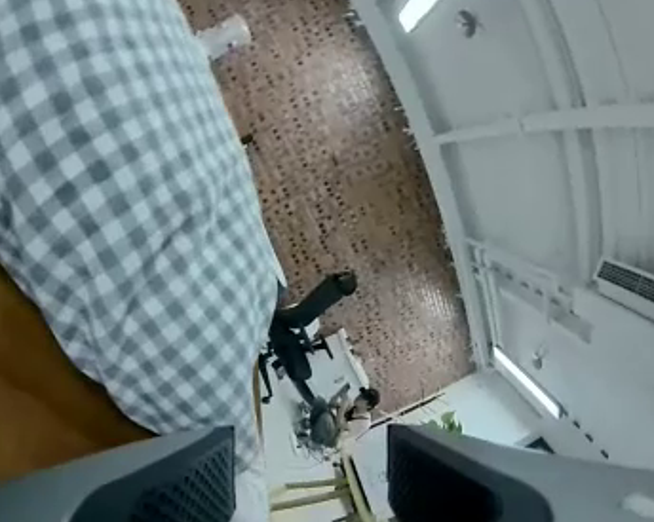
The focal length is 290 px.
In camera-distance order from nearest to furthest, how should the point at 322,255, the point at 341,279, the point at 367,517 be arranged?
the point at 367,517, the point at 341,279, the point at 322,255

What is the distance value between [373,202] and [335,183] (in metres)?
0.516

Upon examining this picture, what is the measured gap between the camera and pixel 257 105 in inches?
110.32

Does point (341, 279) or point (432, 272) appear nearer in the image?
point (341, 279)

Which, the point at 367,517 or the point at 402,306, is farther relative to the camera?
the point at 402,306

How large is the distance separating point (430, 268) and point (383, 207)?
1135 millimetres

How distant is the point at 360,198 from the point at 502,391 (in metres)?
4.001

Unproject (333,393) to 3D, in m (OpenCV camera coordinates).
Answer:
(0.099, 1.718, 3.484)

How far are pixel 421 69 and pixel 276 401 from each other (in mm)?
4005

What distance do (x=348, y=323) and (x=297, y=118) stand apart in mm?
2616

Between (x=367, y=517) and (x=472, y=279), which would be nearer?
(x=367, y=517)

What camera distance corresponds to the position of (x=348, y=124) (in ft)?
10.106

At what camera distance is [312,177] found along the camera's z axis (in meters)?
3.163

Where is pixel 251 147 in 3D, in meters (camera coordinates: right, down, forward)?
(-0.775, -1.214, 2.912)

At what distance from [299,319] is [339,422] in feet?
4.608

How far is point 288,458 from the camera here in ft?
6.942

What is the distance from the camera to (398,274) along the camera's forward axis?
379.0 cm

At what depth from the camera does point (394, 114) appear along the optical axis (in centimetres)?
316.5

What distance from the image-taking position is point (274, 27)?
2.599 metres

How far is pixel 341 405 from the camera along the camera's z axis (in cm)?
298.0

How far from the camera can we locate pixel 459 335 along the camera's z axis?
174.19 inches

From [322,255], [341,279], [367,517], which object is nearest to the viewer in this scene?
[367,517]

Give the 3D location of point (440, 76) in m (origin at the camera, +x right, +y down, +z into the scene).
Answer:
(1.315, -2.157, 3.005)
